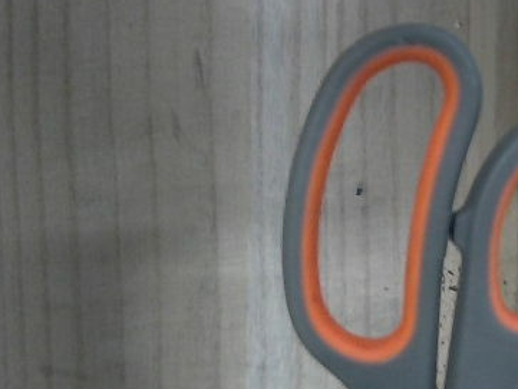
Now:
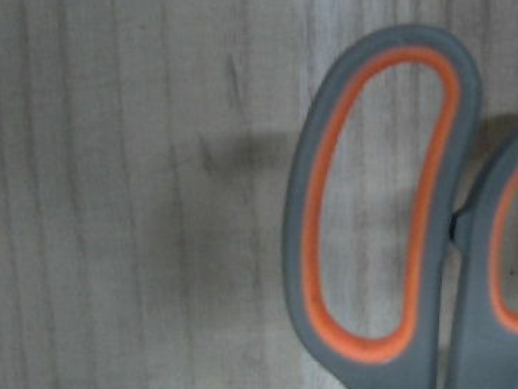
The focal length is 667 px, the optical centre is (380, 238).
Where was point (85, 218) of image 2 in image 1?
[77, 173]
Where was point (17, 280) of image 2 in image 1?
[19, 222]
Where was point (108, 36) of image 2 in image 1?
[102, 31]
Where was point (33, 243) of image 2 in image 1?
[34, 192]
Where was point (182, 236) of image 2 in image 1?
[155, 188]
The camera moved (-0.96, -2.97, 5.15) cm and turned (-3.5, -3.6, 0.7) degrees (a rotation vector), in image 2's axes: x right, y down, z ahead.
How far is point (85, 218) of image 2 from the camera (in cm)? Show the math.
Same point in image 1: (77, 173)
Lens distortion: small
Corrected for the turn = (77, 173) rotated by (3.5, 3.6, -0.7) degrees = (123, 137)
Shift in y = 137 - 218 = -81 px
Pixels from centre = 137 - 238 = -101 px
Depth = (focal length * move down - pixels from centre * move ahead) / shift = (667 * (-2.97) - (-101) * 5.15) / (-81) = (-1980.99 - (-520.15)) / (-81) = -1460.84 / (-81) = 18.0 cm
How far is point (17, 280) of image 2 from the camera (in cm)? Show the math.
Same point in image 1: (19, 222)
Lens distortion: small
Corrected for the turn = (19, 222) rotated by (3.5, 3.6, -0.7) degrees = (70, 186)
Shift in y = 186 - 280 = -94 px
Pixels from centre = 186 - 238 = -52 px
Depth = (focal length * move down - pixels from centre * move ahead) / shift = (667 * (-2.97) - (-52) * 5.15) / (-94) = (-1980.99 - (-267.8)) / (-94) = -1713.19 / (-94) = 18.2 cm
